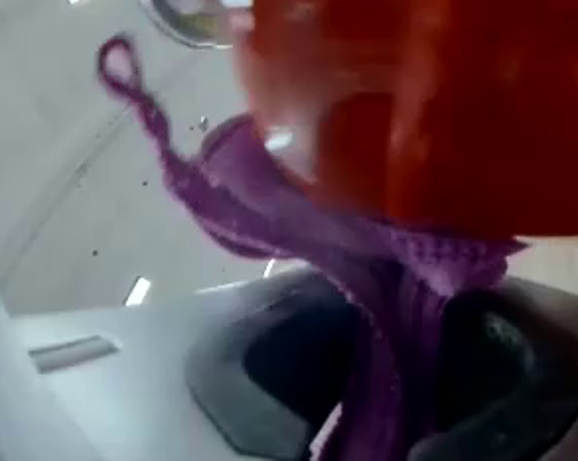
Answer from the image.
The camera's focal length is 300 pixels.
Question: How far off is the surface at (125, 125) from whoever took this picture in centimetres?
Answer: 321 centimeters

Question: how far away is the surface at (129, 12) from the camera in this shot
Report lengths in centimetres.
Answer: 252 centimeters

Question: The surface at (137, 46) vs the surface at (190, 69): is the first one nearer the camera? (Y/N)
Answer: Y

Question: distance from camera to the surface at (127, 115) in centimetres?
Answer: 317 centimeters

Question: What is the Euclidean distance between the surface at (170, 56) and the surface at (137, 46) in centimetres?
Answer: 48 centimeters

